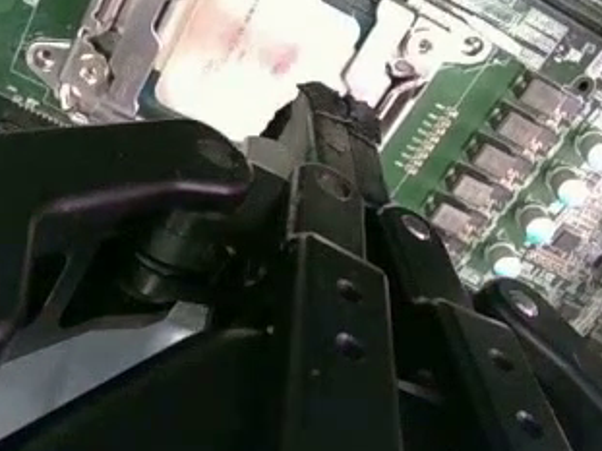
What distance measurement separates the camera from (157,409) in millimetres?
73

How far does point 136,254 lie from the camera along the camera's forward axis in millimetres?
106

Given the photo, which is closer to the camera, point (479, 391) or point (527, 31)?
point (479, 391)

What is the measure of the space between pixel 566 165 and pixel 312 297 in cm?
14.4

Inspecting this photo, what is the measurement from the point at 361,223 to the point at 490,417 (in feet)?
0.134

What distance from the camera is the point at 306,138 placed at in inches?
5.46

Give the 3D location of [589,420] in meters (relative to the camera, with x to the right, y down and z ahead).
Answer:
(0.038, 0.026, 0.104)

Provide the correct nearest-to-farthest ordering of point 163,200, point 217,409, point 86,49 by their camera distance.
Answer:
point 217,409
point 163,200
point 86,49

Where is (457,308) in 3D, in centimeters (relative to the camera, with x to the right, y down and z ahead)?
(2.1, 1.1, 10.3)

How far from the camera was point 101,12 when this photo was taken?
0.182 m

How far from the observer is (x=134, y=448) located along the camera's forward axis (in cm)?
6.8

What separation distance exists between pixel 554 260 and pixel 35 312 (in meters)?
0.173

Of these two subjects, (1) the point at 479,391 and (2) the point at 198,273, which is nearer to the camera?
(1) the point at 479,391

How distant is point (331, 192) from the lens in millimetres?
123

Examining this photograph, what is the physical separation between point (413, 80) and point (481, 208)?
46mm

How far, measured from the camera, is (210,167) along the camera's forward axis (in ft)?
0.350

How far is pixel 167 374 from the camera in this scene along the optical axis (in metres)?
0.077
